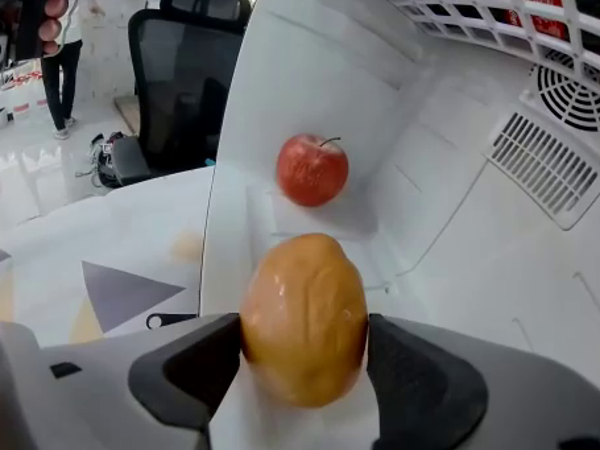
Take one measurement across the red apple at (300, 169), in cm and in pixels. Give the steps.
Real span ~ 7.8 cm
Edge pixels: (276, 165), (347, 177)
Span in pixels = sqrt((347 - 276)**2 + (177 - 165)**2) = 72 px
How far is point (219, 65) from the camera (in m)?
0.65
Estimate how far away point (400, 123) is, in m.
0.23
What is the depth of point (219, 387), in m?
0.07
